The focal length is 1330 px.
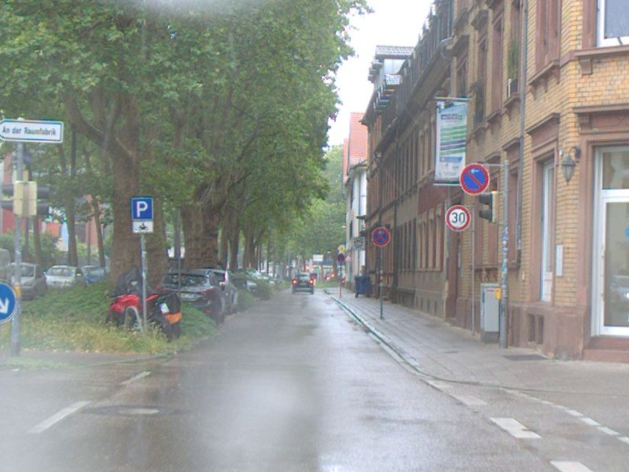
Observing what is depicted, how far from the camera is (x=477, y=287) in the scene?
31.9 metres

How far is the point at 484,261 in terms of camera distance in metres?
32.4

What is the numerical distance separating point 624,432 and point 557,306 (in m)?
10.5

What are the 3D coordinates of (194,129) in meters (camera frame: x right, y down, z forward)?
(-4.73, -3.98, 52.76)

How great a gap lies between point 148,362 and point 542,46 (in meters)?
9.30

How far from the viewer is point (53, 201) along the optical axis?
109ft

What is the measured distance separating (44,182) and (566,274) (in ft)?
48.4

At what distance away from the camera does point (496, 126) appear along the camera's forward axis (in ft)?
103

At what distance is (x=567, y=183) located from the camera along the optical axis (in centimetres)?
2226

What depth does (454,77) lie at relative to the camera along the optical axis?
39.7 m

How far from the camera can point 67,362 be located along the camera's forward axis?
22506 millimetres

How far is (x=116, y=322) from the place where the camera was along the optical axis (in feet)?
95.0

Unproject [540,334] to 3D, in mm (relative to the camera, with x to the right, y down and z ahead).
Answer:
(4109, 1716, 24019)

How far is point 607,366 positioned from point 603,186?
6923mm

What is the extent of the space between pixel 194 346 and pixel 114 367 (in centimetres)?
270

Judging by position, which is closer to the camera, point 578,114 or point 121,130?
point 578,114

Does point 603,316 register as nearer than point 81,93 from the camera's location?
Yes

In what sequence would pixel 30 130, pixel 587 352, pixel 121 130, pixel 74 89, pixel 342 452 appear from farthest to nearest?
pixel 121 130, pixel 74 89, pixel 30 130, pixel 587 352, pixel 342 452

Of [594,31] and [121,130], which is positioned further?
[121,130]

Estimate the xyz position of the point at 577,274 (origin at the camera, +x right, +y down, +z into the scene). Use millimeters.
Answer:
(4381, 617, 21986)

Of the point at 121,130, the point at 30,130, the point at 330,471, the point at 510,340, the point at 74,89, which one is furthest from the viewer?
the point at 121,130

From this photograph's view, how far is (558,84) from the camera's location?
23.3 m

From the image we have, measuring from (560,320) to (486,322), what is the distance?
20.5 ft
